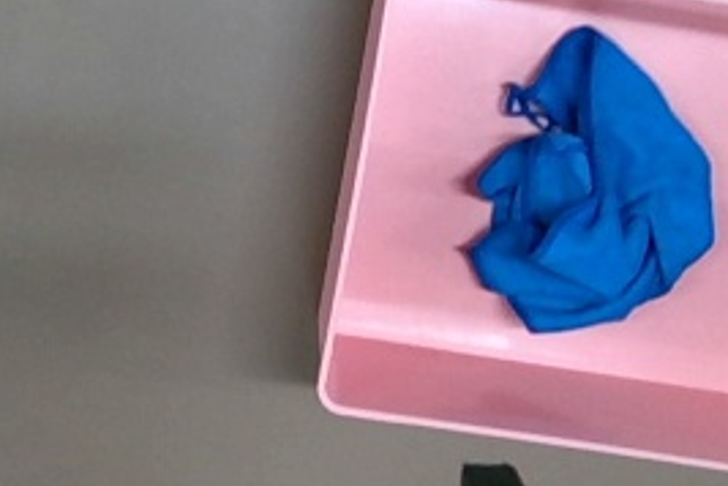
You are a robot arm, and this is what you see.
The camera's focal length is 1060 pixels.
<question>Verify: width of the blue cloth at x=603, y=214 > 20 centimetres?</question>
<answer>No.</answer>
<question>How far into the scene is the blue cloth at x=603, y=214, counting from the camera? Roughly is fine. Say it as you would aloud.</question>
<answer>Fifty-nine centimetres.</answer>
